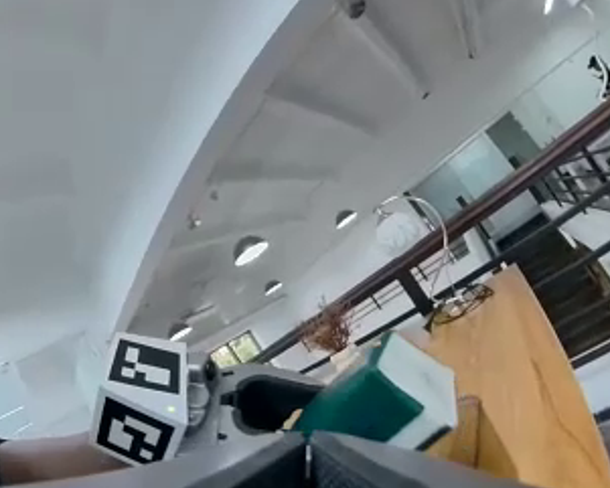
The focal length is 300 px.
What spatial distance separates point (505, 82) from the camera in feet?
18.636

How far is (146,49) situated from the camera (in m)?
2.015

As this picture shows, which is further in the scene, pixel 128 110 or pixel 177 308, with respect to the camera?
pixel 177 308

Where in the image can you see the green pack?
(373,397)

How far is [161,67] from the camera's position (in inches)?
77.61

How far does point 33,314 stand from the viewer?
293.7 centimetres

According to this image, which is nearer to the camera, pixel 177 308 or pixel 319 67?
pixel 319 67

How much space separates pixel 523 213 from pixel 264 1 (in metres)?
7.470

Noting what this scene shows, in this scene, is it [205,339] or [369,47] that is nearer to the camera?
[369,47]

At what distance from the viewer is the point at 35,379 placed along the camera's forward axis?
256.5cm

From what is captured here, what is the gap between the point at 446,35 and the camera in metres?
4.831

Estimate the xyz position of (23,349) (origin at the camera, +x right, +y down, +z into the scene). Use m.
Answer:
(-3.210, 1.097, 2.590)

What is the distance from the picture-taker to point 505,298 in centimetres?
69.6

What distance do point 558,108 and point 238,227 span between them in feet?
23.782

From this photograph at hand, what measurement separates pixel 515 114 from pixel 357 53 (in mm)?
5155

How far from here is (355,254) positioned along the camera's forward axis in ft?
28.139

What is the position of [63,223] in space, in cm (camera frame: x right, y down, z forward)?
(-299.7, -32.7, 325.1)

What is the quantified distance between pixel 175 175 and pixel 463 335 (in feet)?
6.476
